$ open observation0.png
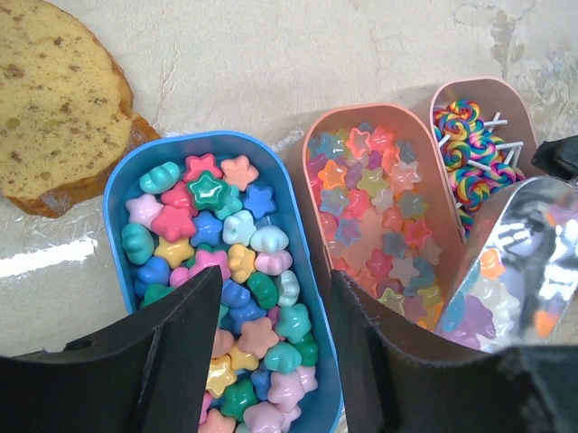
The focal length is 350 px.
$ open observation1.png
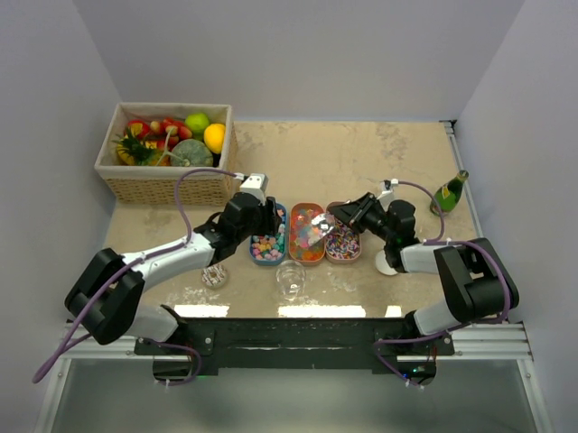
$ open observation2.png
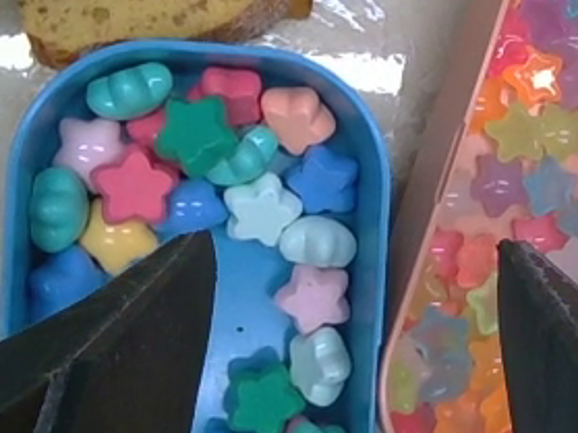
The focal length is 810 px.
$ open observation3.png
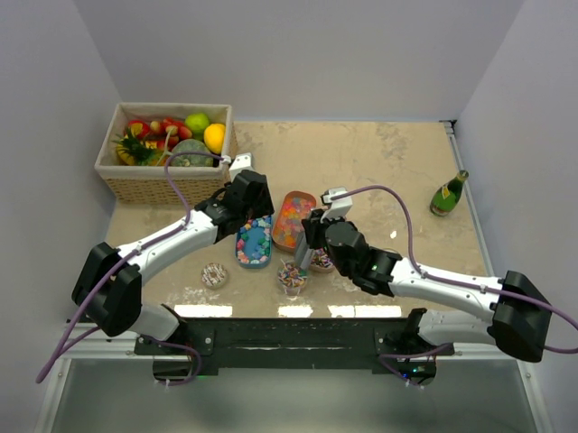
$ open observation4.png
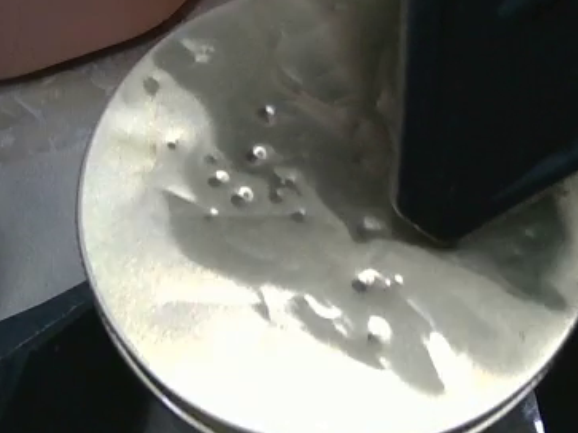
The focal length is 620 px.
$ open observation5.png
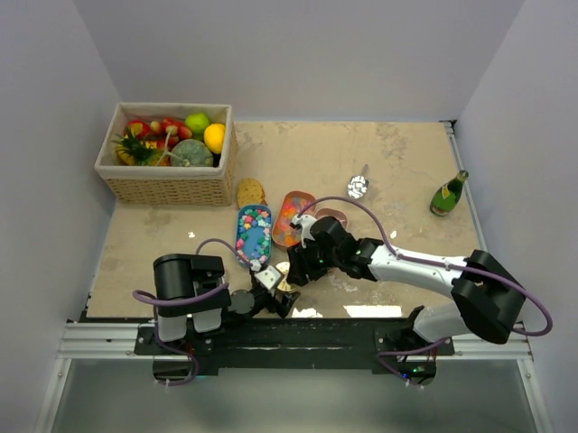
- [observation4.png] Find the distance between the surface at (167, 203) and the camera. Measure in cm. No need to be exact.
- Roughly 9 centimetres
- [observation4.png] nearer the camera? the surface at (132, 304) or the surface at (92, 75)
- The surface at (132, 304)
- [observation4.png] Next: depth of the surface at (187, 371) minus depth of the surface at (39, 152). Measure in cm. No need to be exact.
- Roughly -9 centimetres
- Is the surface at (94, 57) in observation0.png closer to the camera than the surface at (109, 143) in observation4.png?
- No
